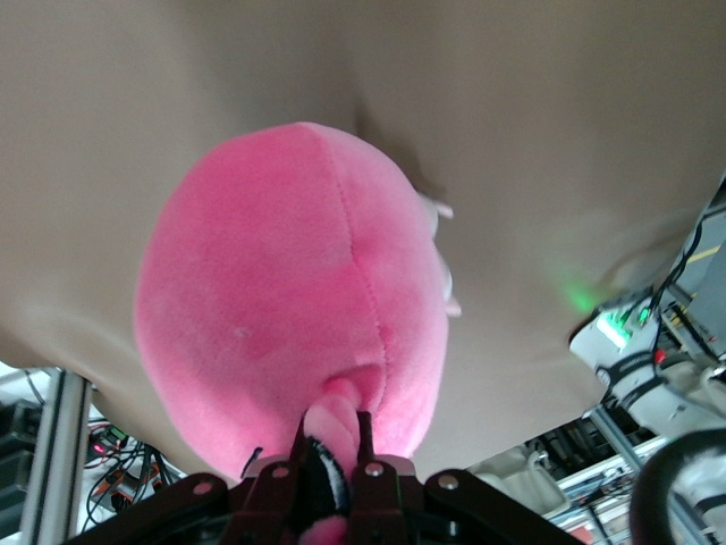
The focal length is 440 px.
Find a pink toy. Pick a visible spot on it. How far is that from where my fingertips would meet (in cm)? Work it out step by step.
Where the fingertips would meet: at (336, 434), depth ≈ 16.4 cm
Pink toy: at (293, 281), depth ≈ 18.1 cm
Forward = object depth − fingertip depth = 18.1 − 16.4 = 1.7 cm
Right of the fingertips ≈ -1.9 cm
Down from the fingertips ≈ -5.7 cm
Straight-line distance = √(forward² + right² + down²) = √(1.7² + (-1.9)² + (-5.7)²) = 6.2 cm
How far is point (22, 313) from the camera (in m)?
0.525
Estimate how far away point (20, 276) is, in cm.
49.2
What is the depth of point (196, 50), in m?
0.398
